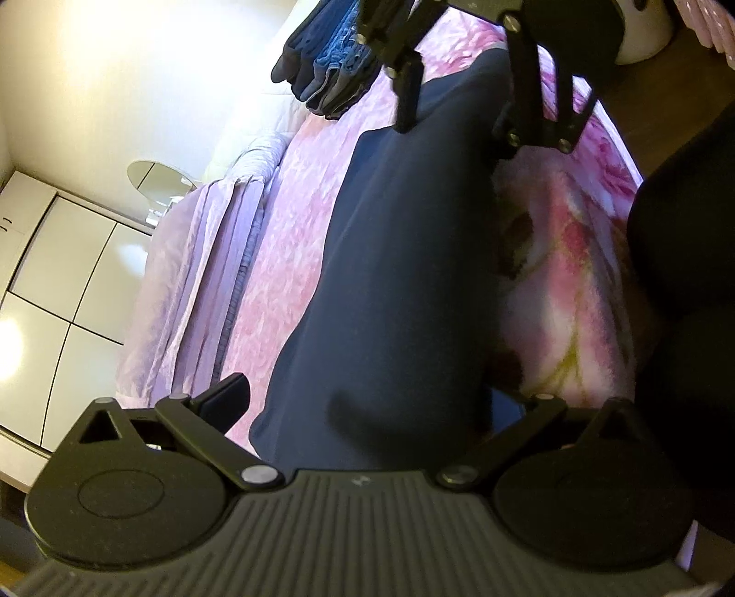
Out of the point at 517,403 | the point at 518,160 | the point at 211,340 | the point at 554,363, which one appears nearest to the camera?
the point at 517,403

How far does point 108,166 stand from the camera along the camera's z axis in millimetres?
1599

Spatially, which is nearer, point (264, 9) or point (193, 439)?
point (193, 439)

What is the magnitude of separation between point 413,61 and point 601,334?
7.03 inches

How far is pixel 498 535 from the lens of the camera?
0.043 m

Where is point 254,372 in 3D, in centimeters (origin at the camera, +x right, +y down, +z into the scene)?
(-16.9, 12.8, 53.1)

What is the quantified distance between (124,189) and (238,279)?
1.629 metres

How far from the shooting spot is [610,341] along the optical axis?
115mm

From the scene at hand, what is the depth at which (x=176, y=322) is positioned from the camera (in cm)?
78.8

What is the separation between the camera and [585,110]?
0.127 m

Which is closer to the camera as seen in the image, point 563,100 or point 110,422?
point 110,422

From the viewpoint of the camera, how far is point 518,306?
153mm

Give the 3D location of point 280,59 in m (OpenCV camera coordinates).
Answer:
(-0.162, -0.491, 0.585)

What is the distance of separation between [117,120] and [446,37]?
5.950ft

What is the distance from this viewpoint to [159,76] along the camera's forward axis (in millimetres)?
1121

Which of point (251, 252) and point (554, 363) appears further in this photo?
point (251, 252)

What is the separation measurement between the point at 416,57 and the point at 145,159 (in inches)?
78.28

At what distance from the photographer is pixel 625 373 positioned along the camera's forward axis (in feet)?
0.367

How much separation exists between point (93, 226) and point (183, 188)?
0.803 metres

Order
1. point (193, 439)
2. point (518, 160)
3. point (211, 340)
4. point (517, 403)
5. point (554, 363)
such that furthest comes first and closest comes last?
1. point (211, 340)
2. point (518, 160)
3. point (554, 363)
4. point (517, 403)
5. point (193, 439)

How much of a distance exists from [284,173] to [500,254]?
94.3 centimetres

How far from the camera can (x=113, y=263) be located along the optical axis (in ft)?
6.108

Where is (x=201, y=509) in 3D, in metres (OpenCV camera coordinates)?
(-0.028, 0.039, 0.048)
